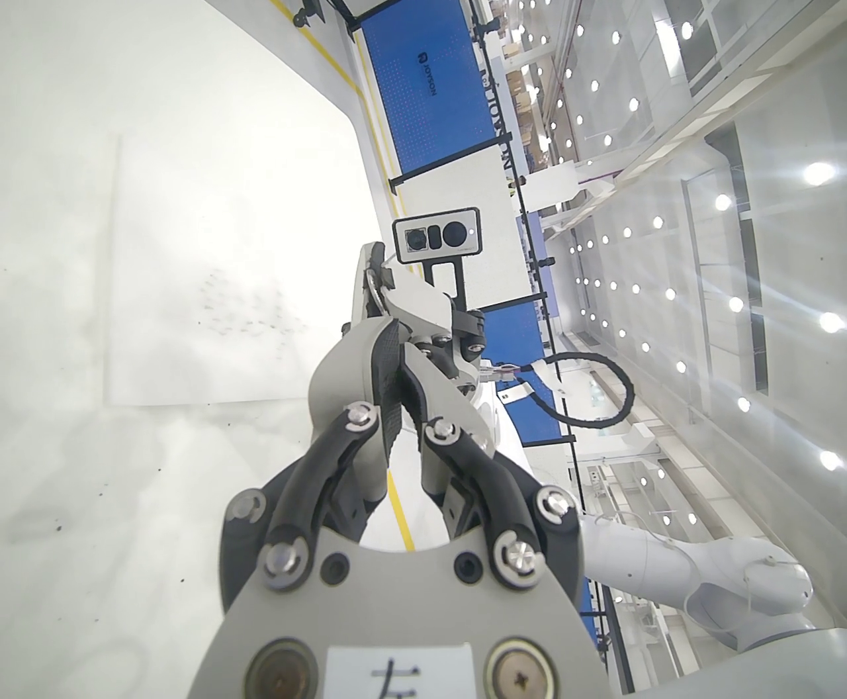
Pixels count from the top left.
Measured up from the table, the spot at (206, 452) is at 0.0 inches.
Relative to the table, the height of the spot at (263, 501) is 7.1 inches.
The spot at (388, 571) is 8.4 inches above the table.
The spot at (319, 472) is 7.6 inches above the table.
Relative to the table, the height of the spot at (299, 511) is 7.6 inches.
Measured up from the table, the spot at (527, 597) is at 9.4 inches.
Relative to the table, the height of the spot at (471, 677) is 9.0 inches.
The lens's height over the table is 9.5 inches.
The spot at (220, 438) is 0.0 inches above the table.
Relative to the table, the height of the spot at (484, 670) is 9.1 inches.
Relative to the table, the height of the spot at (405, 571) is 8.5 inches.
